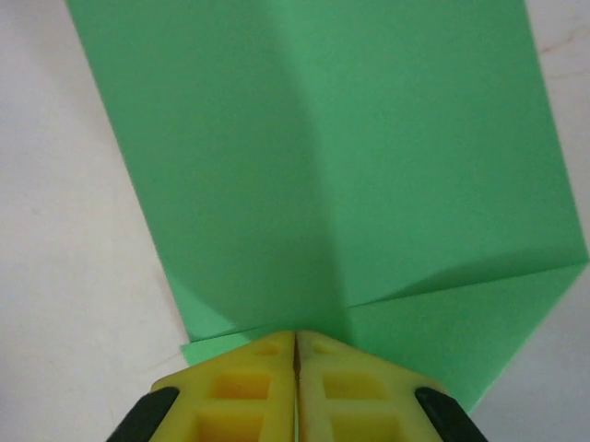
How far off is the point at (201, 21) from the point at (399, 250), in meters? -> Straight line: 0.074m.
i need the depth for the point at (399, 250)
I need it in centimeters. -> Close to 8.0cm.
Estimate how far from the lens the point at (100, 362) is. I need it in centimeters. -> Estimated at 12.8cm.
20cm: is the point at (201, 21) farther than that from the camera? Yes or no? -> No
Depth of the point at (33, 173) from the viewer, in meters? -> 0.127m from the camera.
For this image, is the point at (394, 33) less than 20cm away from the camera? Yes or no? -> Yes
